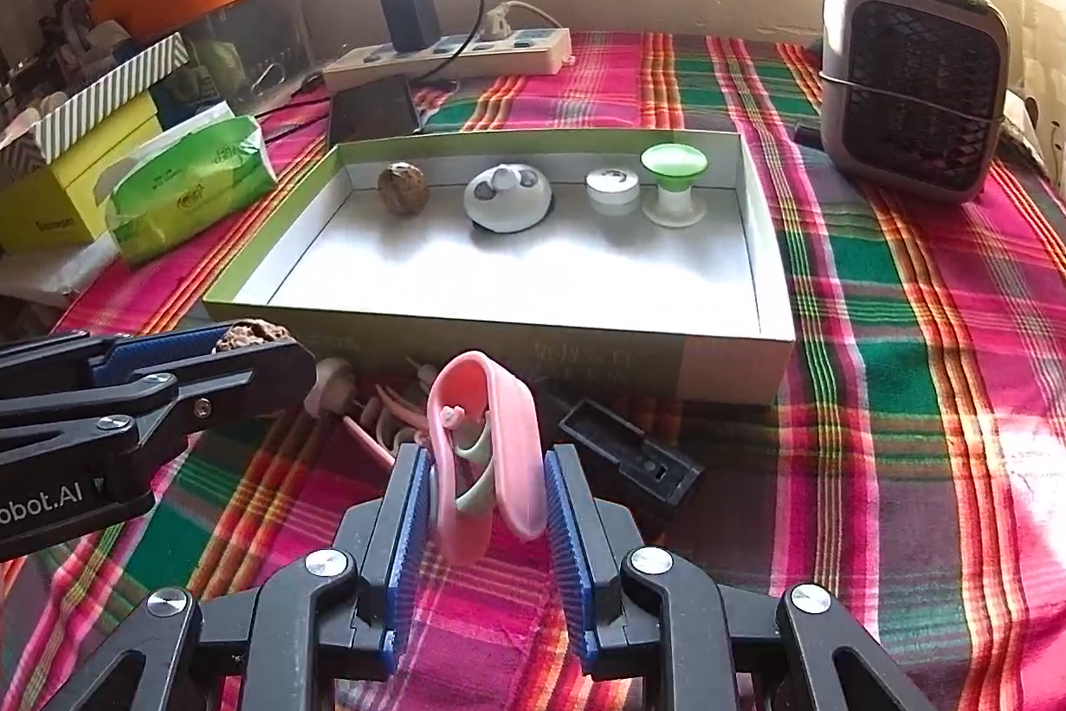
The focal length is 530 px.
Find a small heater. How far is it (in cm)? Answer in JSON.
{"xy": [886, 75], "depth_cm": 19.8}
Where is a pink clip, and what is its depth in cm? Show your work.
Position in the image: (473, 392)
Endpoints: (478, 353), (491, 525)
Apparent span = √((491 − 478)² + (525 − 353)²) = 172 px
True span ≈ 4.0 cm
Distance from the camera = focal length × true span / apparent span = 530 × 4.0 / 172 = 12.3 cm
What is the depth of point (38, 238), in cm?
42.9
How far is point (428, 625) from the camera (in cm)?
14.3
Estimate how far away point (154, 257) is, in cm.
33.6
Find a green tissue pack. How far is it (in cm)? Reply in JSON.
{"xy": [208, 173], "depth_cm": 32.9}
